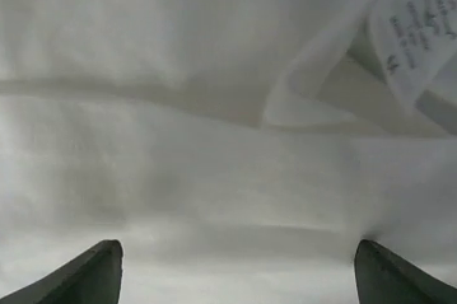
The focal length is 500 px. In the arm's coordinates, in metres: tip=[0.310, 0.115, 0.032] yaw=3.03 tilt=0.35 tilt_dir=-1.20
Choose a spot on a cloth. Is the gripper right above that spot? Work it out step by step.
Cloth: pixel (75, 62)
Where the gripper would land: (244, 226)
Gap right in the picture ≈ -0.049 m
Gap up in the picture ≈ 0.051 m
Picture right, in the arm's axes = (cos(yaw), sin(yaw)) = (cos(3.03), sin(3.03)) = (-0.994, 0.111)
Picture up, in the arm's axes = (-sin(yaw), cos(yaw)) = (-0.111, -0.994)
Move = gap right × picture right + gap up × picture up = -0.049 × (-0.994, 0.111) + 0.051 × (-0.111, -0.994) = (0.043, -0.056) m
Goal = tip + move = (0.310, 0.115) + (0.043, -0.056) = (0.353, 0.059) m
Distance to move = √(0.043² + (-0.056)²) = 0.071 m
Lined up (within 0.02 m)? 0.071 ≥ 0.02, so no
